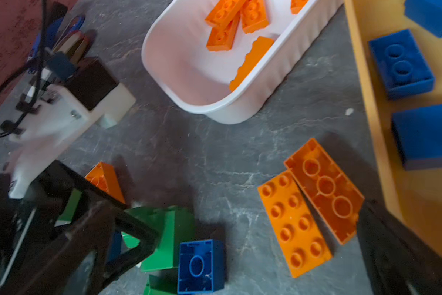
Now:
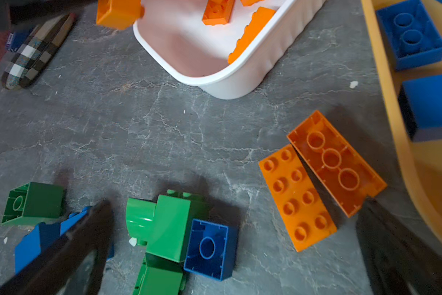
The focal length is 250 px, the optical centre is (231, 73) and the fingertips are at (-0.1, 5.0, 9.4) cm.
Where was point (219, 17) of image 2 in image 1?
[222, 43]
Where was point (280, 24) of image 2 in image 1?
[278, 54]
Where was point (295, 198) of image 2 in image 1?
[291, 224]
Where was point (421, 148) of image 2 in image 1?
[412, 177]
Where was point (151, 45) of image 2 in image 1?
[156, 73]
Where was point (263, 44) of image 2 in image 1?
[261, 73]
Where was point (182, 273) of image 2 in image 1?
out of view
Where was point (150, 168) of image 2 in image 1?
[156, 190]
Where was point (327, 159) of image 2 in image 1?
[322, 186]
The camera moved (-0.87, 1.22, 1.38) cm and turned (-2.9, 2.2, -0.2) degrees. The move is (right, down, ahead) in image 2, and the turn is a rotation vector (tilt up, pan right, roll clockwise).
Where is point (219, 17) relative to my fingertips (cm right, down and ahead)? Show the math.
Same point in image 1: (222, 43)
Lens distortion: small, but non-square pixels can throw off triangulation
Depth ≈ 29.4 cm
Right of the camera ≈ -1.4 cm
Down from the camera ≈ -6.2 cm
From the fingertips = (right, down, depth) - fingertips = (-1.4, -6.2, 29.4) - (-0.1, 5.0, 9.4) = (-1.3, -11.2, 20.0) cm
Would the fingertips close on that exact spot? no
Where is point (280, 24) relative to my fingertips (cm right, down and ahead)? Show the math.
Same point in image 1: (278, 54)
Lens distortion: small, but non-square pixels can throw off triangulation
Depth ≈ 20.8 cm
Right of the camera ≈ 4.0 cm
Down from the camera ≈ -3.8 cm
From the fingertips = (right, down, depth) - fingertips = (4.0, -3.8, 20.8) - (-0.1, 5.0, 9.4) = (4.1, -8.8, 11.4) cm
Would the fingertips close on that exact spot? no
